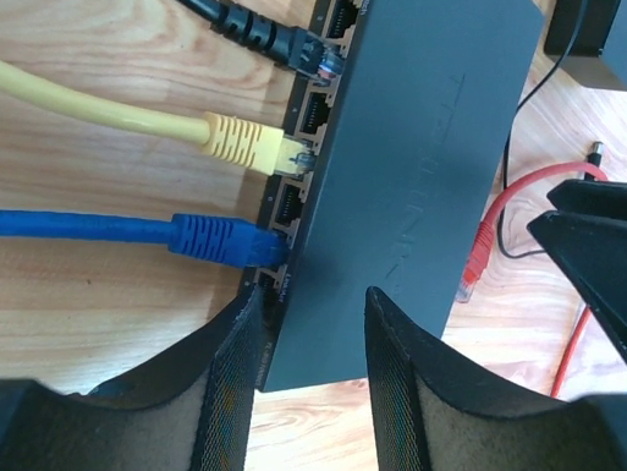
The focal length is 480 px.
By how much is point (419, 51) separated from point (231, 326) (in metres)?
0.10

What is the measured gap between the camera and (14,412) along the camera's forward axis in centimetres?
3.3

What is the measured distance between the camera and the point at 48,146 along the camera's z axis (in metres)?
0.11

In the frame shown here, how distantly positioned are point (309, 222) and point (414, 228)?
0.170 feet

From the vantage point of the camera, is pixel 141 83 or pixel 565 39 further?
pixel 565 39

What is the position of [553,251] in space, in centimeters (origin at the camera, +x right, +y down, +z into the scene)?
(9.2, 0.6, 18.2)

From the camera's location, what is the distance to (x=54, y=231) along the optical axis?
0.11 metres

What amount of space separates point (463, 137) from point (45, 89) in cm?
13.9

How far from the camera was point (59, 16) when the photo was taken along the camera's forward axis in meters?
0.10

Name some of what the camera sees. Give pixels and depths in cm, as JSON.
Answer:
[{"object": "black plug", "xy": [284, 48], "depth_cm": 12.9}, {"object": "blue plug", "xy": [221, 240], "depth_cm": 13.3}, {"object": "yellow plug", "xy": [245, 142], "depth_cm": 12.7}]

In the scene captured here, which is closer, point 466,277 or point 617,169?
point 466,277

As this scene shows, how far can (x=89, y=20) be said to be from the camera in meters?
0.11

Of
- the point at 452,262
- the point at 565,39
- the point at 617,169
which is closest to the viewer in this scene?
the point at 452,262

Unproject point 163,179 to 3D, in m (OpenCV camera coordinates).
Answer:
(-0.042, -0.016, 0.132)

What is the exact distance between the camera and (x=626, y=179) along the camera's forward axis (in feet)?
1.36

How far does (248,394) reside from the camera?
11.9cm

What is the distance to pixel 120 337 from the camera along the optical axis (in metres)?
0.14
